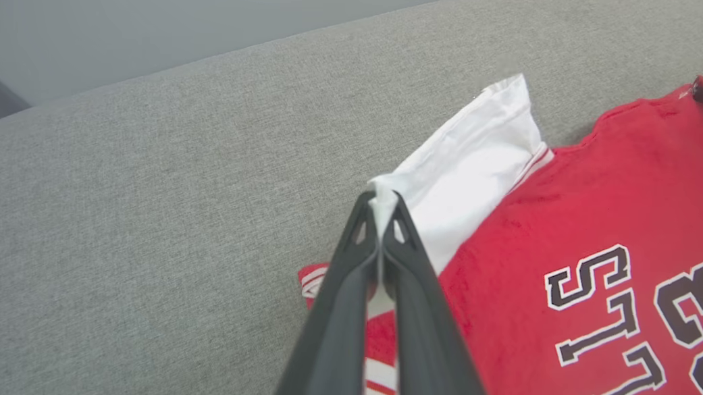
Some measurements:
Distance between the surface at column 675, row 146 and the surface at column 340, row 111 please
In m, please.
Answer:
Estimated: 0.263m.
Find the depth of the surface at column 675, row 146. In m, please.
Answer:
Around 0.235m.
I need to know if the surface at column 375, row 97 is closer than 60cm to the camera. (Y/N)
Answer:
Y
